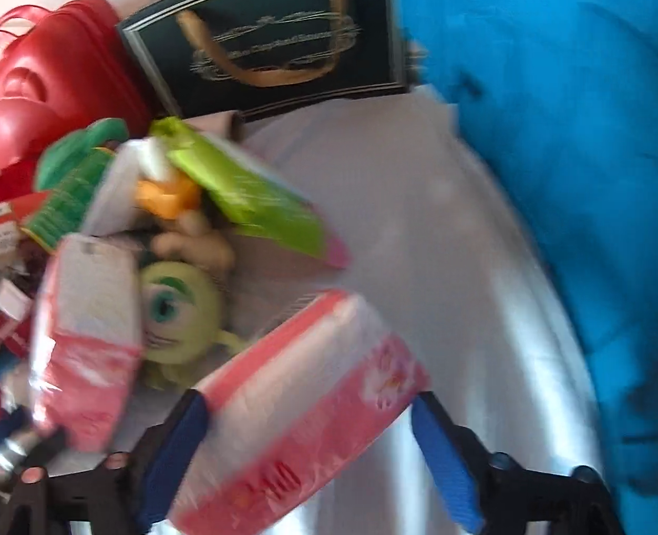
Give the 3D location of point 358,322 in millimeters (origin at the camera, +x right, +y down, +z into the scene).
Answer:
(11, 21, 124)

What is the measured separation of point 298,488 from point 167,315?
125 mm

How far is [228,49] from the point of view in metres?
0.254

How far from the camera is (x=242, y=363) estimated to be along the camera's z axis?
0.375ft

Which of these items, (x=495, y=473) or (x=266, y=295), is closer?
(x=495, y=473)

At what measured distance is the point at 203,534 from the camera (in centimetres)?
8.4

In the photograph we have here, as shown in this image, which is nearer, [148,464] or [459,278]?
[148,464]

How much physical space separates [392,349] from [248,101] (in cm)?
30.0

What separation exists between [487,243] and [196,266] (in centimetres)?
20.2

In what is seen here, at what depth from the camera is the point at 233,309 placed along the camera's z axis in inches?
8.65

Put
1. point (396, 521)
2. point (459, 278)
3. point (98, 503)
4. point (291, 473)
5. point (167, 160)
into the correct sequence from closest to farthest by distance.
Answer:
point (98, 503) → point (291, 473) → point (396, 521) → point (167, 160) → point (459, 278)

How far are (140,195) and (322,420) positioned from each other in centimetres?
17.2

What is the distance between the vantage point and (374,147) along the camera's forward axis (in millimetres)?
284

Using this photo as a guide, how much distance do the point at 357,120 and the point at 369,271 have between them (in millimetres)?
178

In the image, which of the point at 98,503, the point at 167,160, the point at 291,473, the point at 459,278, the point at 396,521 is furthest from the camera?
the point at 459,278

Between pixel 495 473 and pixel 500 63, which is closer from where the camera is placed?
pixel 495 473

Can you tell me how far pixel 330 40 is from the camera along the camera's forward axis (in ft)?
0.870

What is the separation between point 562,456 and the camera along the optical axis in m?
0.137

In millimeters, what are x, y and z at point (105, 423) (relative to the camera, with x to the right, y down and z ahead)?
(-135, 90, 144)

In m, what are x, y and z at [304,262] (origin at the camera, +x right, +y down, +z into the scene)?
(-0.017, -0.004, 0.232)

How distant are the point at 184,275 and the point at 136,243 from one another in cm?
4.9

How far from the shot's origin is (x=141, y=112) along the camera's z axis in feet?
0.957

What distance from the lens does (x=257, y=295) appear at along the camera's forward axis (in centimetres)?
22.3
